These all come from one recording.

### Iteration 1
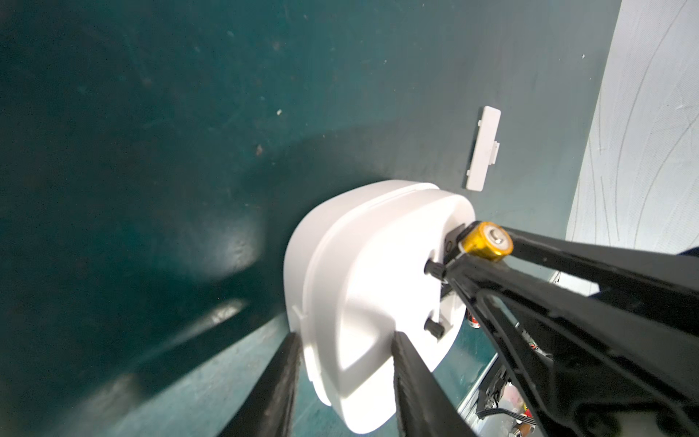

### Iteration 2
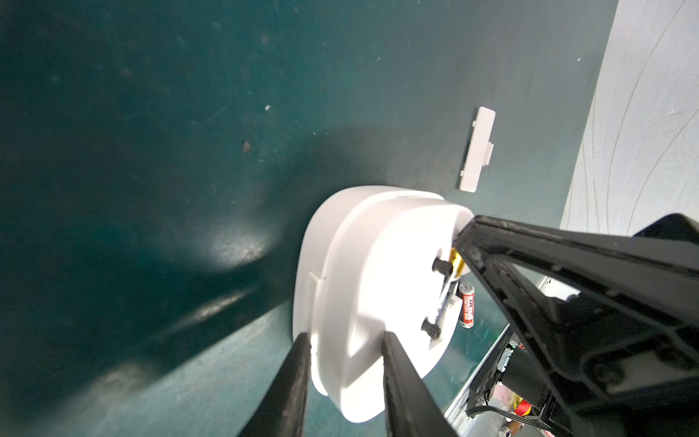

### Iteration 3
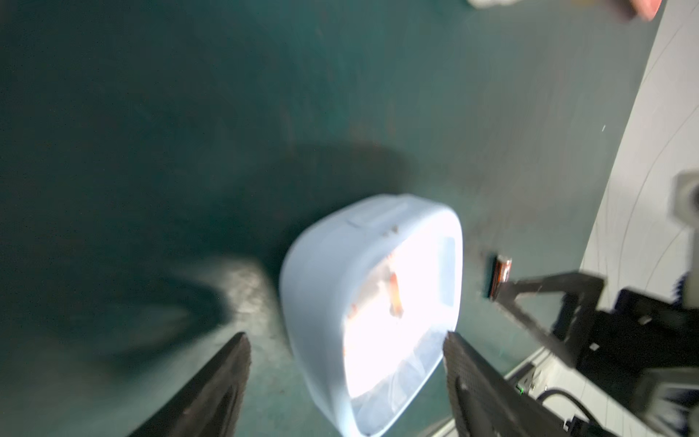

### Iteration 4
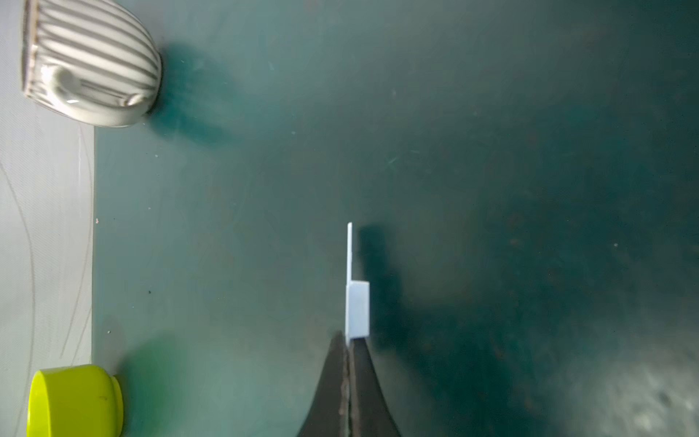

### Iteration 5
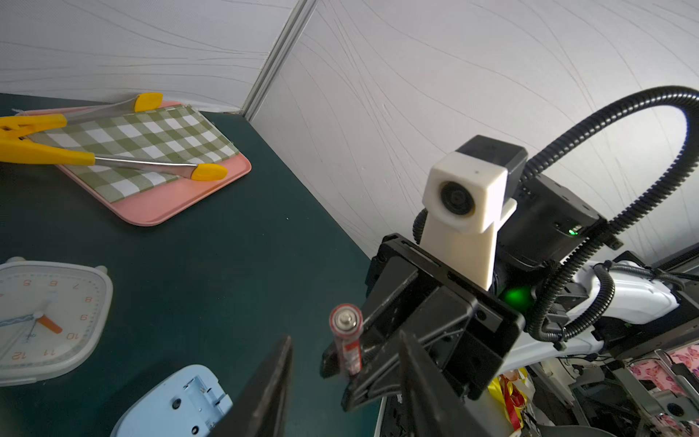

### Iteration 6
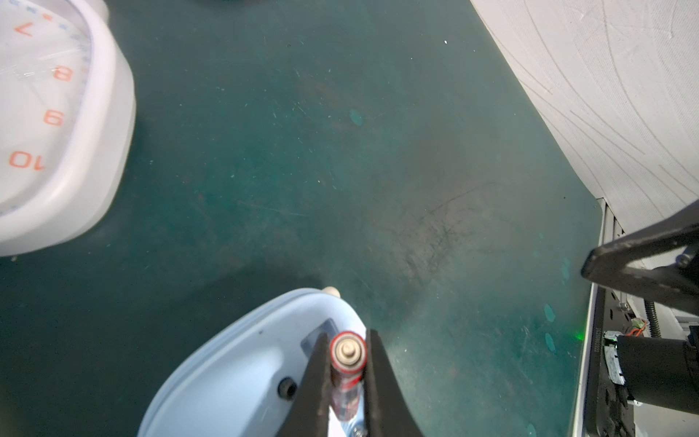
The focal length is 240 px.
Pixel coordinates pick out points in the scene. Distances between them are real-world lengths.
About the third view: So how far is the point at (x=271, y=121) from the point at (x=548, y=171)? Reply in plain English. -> I'd say 31 centimetres.
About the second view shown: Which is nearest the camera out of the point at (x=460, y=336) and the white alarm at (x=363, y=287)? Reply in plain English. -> the white alarm at (x=363, y=287)
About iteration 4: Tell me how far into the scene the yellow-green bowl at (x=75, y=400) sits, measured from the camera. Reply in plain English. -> 22 centimetres, roughly.
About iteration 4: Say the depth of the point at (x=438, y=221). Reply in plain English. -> 9 centimetres, roughly.
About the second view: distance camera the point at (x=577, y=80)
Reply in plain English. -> It's 32 centimetres away.
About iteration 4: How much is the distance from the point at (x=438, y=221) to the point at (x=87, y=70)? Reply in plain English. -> roughly 27 centimetres
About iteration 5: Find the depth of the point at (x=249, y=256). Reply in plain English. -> Roughly 45 centimetres from the viewpoint.
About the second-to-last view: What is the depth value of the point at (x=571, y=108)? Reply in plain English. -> Somewhere near 52 centimetres.
